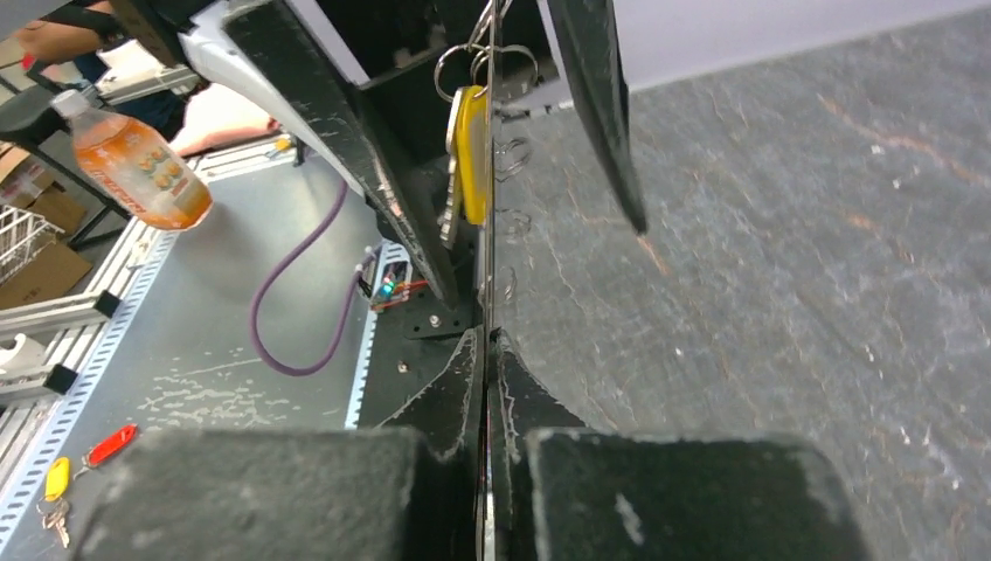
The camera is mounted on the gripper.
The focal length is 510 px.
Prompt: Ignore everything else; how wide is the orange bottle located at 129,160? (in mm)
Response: 96 mm

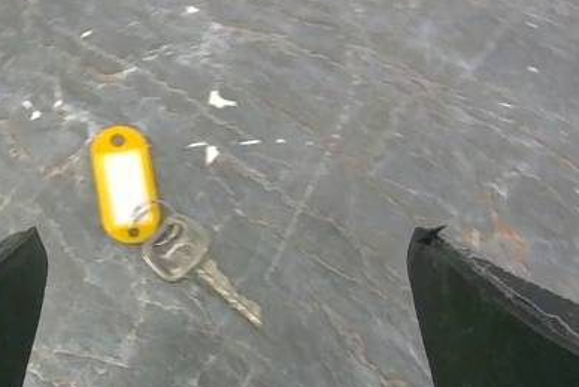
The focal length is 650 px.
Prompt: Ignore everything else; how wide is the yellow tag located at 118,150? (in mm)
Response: 22 mm

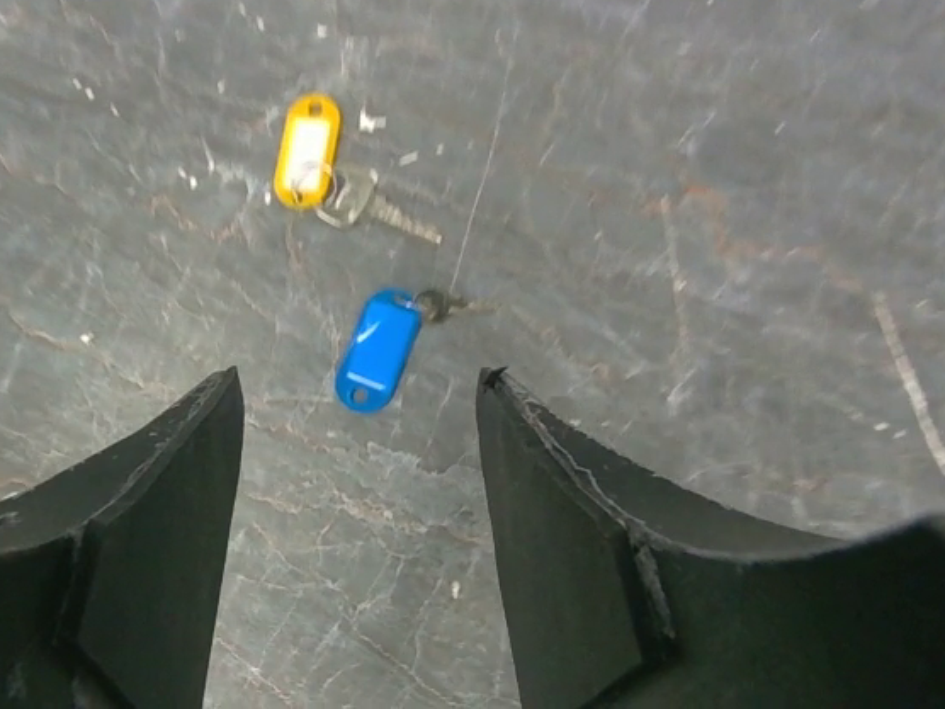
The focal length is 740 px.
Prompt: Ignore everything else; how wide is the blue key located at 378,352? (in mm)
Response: 22 mm

